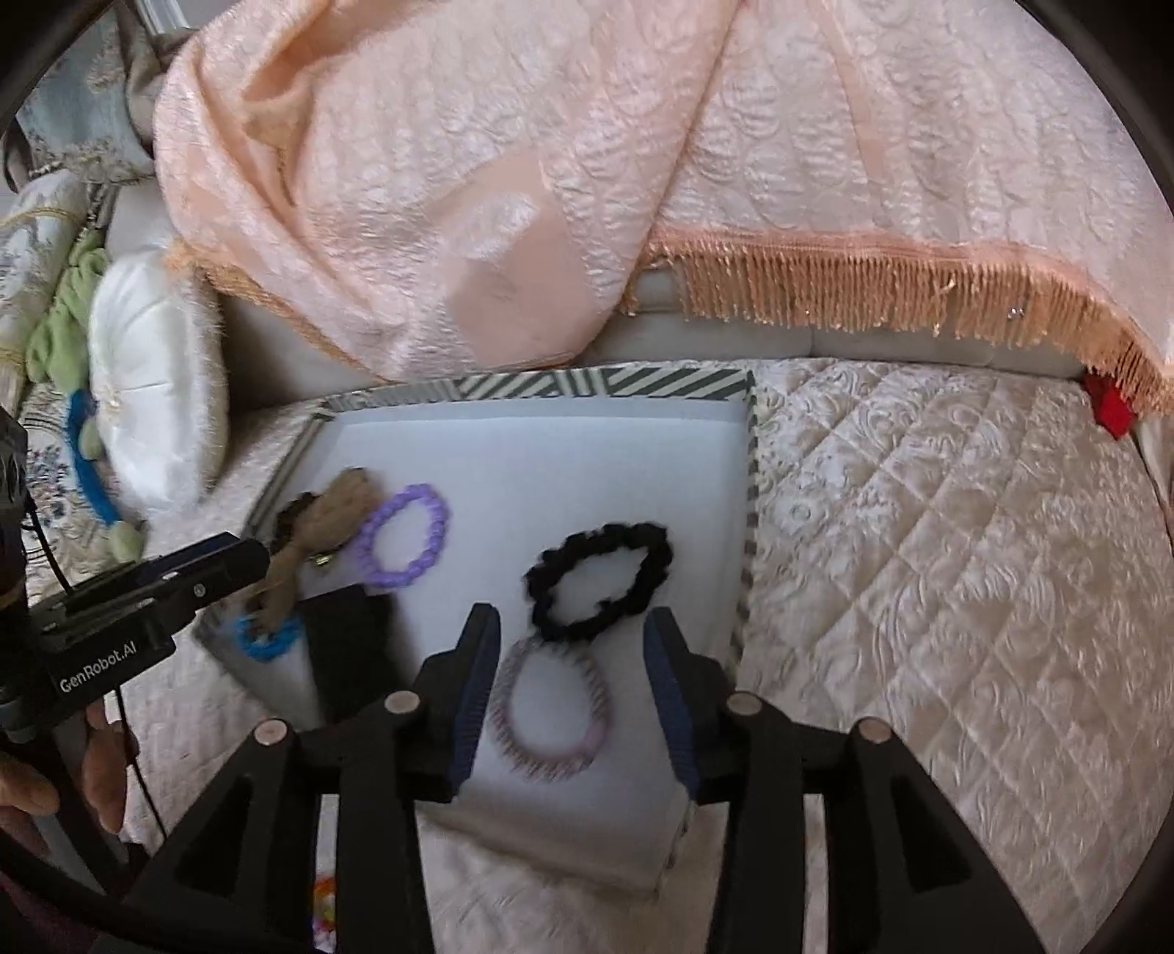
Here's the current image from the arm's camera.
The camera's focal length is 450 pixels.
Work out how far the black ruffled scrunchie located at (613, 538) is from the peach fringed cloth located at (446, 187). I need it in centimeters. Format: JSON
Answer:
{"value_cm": 23.3}
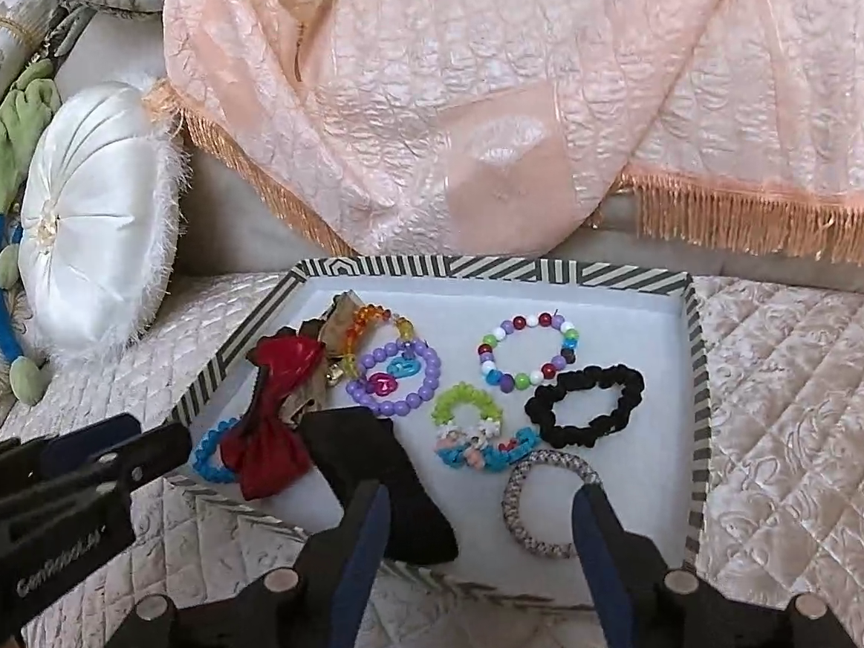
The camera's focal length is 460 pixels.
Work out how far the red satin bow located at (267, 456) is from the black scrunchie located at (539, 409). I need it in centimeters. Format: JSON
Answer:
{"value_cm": 16.4}
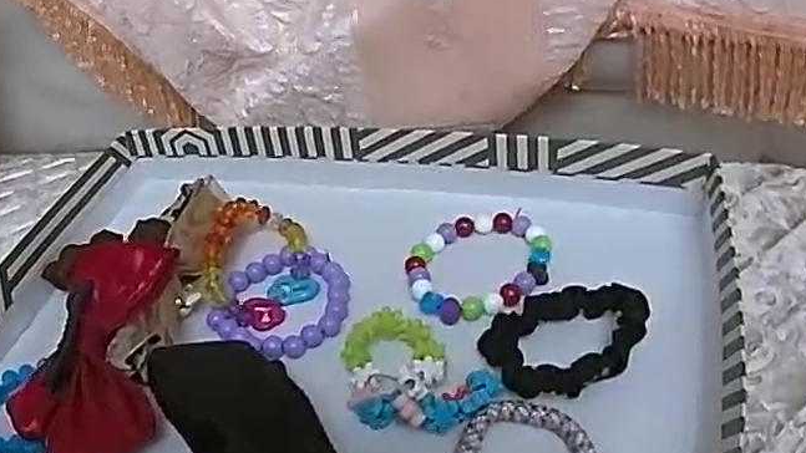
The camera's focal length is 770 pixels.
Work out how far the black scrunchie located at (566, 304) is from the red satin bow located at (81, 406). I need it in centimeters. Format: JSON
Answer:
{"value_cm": 20.1}
